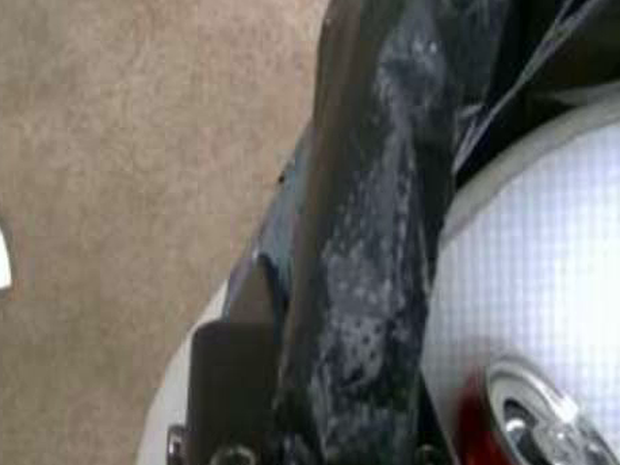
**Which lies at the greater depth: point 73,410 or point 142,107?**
point 142,107

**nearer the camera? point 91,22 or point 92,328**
point 92,328

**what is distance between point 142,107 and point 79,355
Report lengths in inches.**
7.3 in

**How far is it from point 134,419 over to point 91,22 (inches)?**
11.0 in

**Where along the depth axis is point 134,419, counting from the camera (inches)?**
17.7 in

